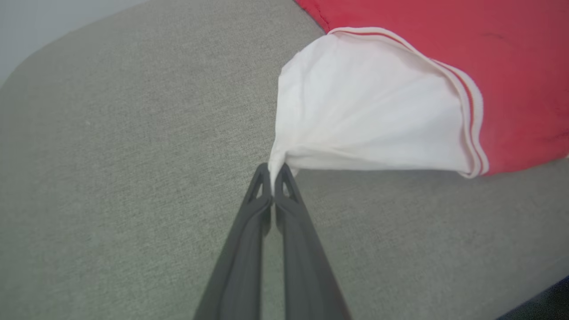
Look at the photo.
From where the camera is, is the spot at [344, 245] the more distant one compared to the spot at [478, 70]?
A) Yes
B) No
B) No

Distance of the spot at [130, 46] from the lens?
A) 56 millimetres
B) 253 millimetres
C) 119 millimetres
B) 253 millimetres

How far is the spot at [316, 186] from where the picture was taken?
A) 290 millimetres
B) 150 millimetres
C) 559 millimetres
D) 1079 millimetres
B) 150 millimetres

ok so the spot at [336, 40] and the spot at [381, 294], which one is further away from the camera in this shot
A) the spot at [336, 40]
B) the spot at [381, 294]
A) the spot at [336, 40]

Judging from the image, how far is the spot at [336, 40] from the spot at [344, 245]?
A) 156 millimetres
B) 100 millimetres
A) 156 millimetres

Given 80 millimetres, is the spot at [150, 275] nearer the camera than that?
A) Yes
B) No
B) No

